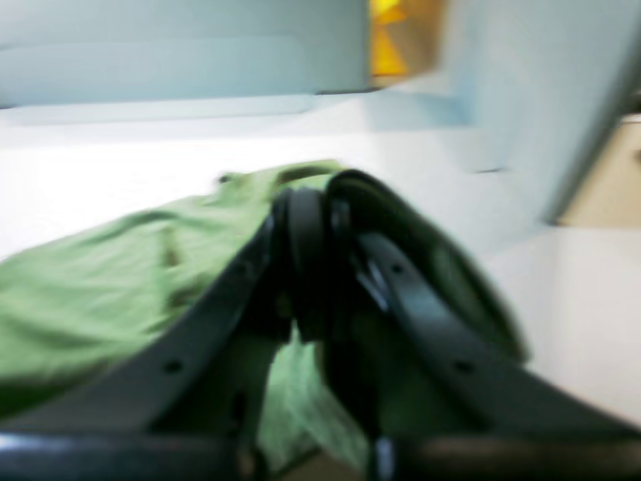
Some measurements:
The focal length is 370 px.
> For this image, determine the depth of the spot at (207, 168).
Maybe 52.1 cm.
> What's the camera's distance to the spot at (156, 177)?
50.9 cm from the camera.
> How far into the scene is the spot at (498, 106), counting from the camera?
It's roughly 48.8 cm from the lens.
